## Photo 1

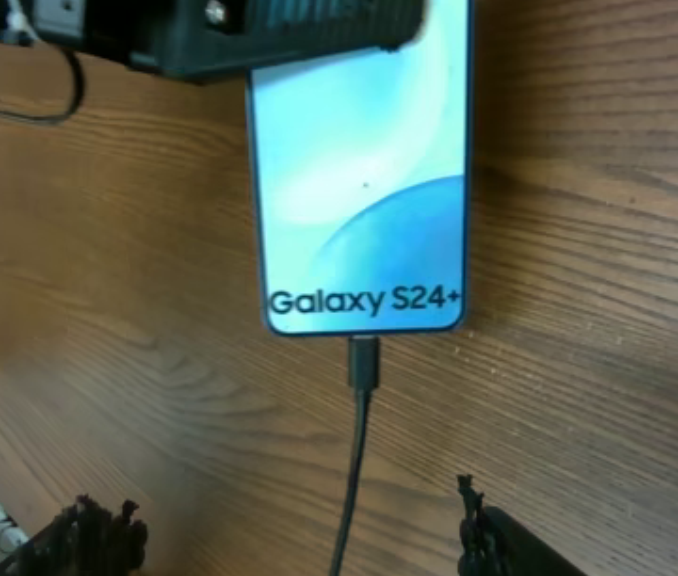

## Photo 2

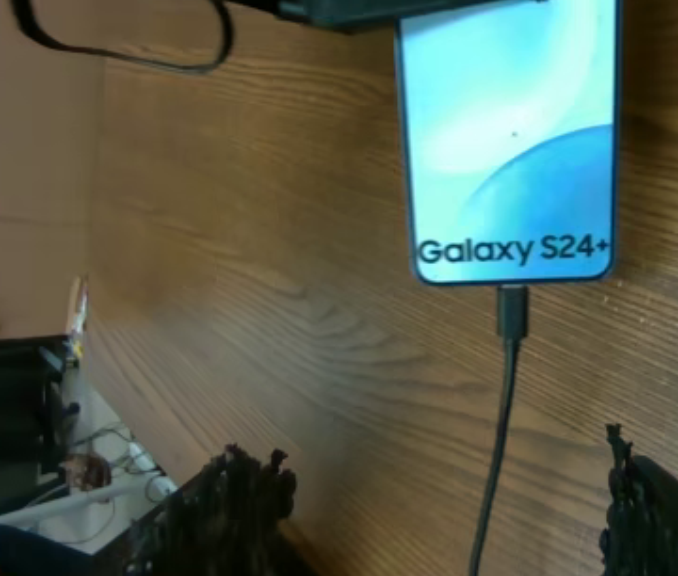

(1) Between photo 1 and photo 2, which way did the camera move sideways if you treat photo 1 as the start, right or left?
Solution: left
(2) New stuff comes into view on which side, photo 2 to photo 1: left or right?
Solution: right
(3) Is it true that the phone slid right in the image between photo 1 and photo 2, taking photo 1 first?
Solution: yes
